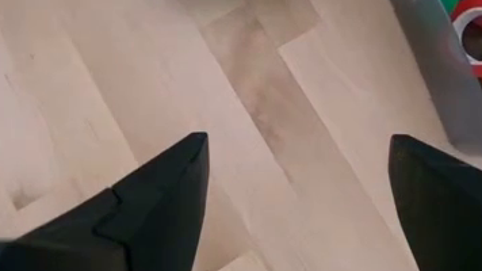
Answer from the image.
From the camera's perspective, does the hand sit right or left of the tape seen at (478, 6)?
(A) left (B) right
-> A
Looking at this image, if the gripper moves 0.3 m forward, will the fingertips stop short of the tape seen at (478, 6)?
(A) Yes (B) No
-> B
